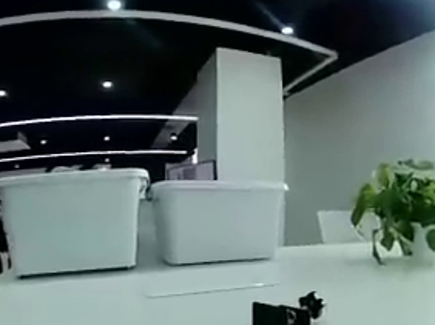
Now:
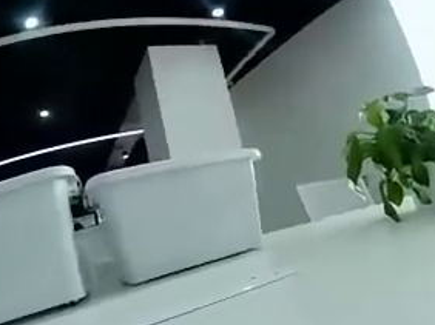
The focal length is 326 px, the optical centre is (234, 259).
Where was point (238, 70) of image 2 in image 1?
[296, 83]
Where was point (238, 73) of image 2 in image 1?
[295, 86]
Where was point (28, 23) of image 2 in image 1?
[111, 4]
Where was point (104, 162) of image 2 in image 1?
[152, 137]
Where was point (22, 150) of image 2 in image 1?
[79, 111]
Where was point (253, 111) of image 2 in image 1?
[302, 124]
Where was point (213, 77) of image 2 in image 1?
[271, 86]
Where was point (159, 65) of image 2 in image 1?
[224, 66]
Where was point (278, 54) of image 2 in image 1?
[336, 78]
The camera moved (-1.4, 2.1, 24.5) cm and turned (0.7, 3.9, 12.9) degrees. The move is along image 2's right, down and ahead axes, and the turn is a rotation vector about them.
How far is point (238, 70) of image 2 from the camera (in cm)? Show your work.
Same point in image 1: (296, 83)
Lens distortion: too large to triangulate
Estimated depth ≈ 375.2 cm
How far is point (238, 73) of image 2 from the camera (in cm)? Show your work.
Same point in image 1: (295, 86)
Lens distortion: too large to triangulate
Estimated depth ≈ 390.1 cm
